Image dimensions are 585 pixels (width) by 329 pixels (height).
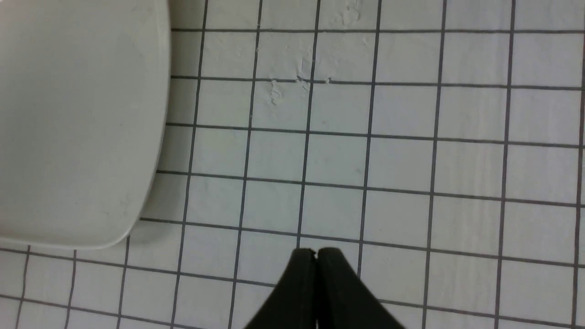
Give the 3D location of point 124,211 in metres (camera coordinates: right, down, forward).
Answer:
(-0.147, 0.033, 0.346)

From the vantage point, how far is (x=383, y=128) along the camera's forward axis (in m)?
0.312

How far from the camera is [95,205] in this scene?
1.155 ft

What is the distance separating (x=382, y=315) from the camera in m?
0.080

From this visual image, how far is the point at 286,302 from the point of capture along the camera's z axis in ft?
0.280

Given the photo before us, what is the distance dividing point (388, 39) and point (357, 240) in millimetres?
154

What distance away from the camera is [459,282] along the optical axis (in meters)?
0.294

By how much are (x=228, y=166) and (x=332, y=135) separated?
87 mm

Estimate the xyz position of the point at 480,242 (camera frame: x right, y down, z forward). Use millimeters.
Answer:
(126, 50, 293)

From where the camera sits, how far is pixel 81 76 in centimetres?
36.4

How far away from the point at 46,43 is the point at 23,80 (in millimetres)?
40

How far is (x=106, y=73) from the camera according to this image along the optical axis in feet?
1.178

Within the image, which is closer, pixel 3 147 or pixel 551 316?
pixel 551 316

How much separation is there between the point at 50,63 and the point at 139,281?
0.210 metres

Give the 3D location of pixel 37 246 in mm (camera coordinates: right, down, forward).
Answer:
(-232, 66, 366)

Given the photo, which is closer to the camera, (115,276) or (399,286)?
(399,286)

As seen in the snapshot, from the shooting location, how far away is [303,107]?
1.067ft

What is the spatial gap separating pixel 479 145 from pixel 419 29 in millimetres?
97

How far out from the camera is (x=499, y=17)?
30.1cm

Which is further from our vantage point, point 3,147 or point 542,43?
point 3,147

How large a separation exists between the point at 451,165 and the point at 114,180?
0.270 m
